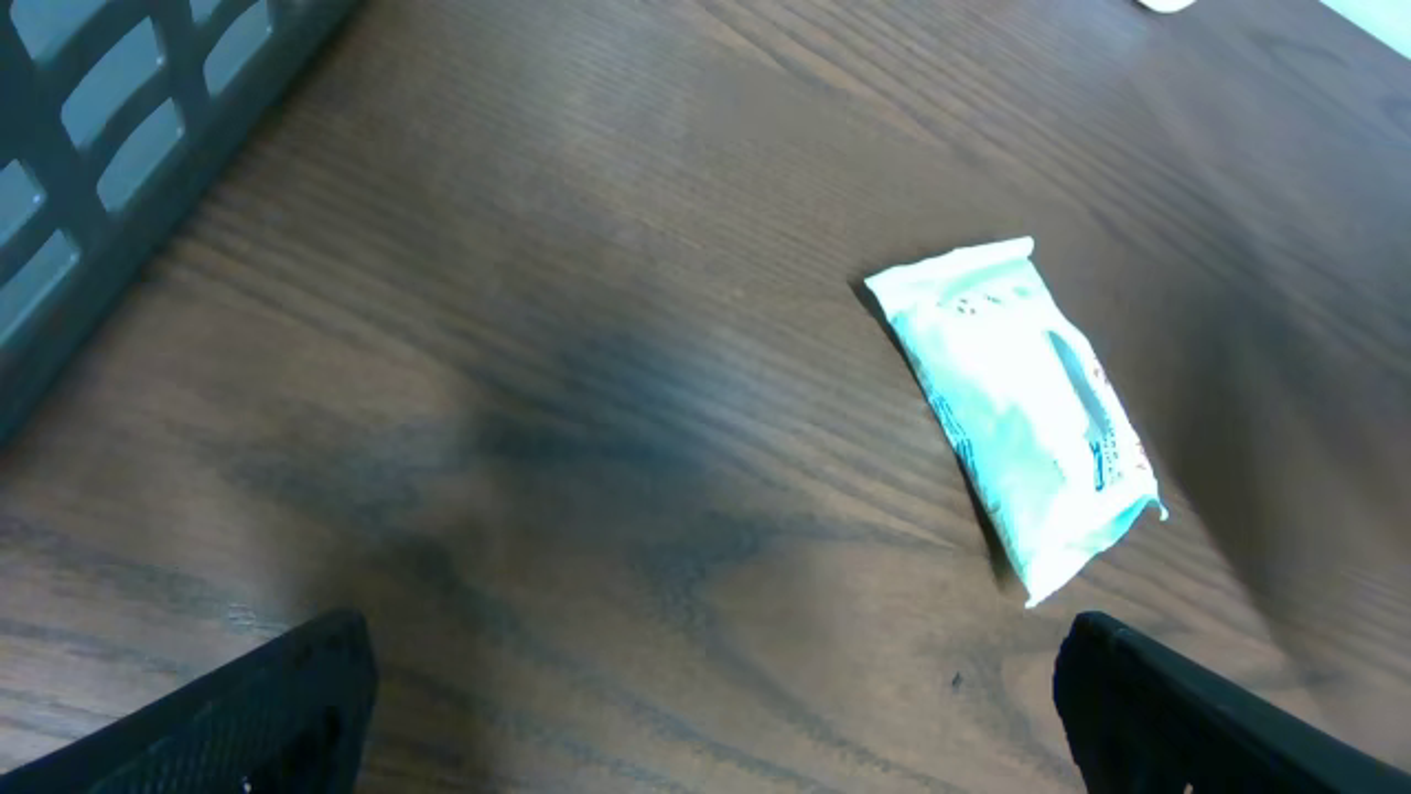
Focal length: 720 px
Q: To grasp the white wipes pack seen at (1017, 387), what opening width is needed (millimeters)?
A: About 60 mm across.
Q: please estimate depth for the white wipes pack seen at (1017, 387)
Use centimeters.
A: Around 24.5 cm.
